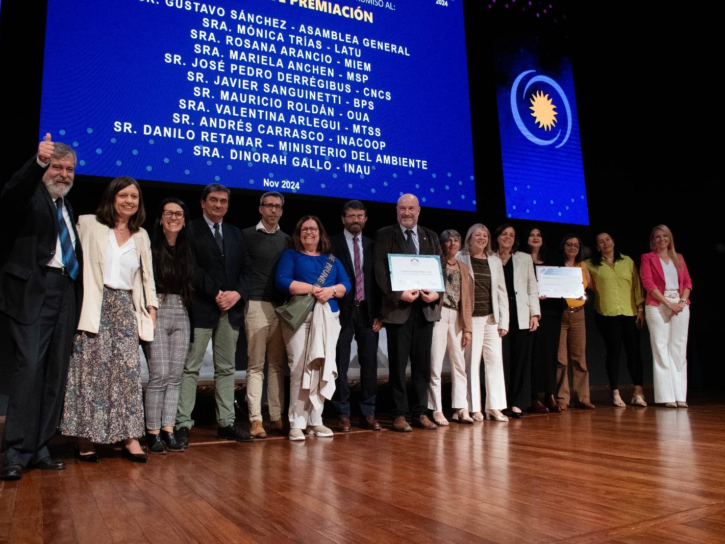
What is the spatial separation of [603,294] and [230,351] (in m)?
3.23

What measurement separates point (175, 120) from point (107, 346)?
206cm

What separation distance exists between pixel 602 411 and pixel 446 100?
2792mm

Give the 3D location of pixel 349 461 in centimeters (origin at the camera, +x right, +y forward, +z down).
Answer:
(-5, 251, 79)

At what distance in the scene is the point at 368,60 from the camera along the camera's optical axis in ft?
16.0

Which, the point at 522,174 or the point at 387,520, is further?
the point at 522,174

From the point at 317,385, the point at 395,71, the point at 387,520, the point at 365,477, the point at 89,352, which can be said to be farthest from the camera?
the point at 395,71

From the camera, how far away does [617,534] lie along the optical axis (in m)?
1.42

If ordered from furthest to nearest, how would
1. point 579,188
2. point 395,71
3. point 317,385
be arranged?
point 579,188
point 395,71
point 317,385

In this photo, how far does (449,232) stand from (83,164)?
8.06 feet

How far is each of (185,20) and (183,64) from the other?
0.34 metres

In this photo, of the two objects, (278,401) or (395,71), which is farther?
(395,71)

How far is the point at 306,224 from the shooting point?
349cm

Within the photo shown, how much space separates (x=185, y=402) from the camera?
10.3 ft

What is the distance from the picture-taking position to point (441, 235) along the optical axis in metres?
4.13

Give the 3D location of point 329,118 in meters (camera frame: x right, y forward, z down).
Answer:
(-0.26, 4.60, -1.18)

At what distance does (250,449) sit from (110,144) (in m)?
2.30

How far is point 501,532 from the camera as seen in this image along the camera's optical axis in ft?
4.77

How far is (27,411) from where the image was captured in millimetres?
2354

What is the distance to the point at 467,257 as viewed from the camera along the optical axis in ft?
13.8

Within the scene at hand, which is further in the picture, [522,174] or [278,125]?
[522,174]

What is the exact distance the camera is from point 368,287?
3.81 metres

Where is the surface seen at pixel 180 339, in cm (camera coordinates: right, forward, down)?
(-92, 299, 34)
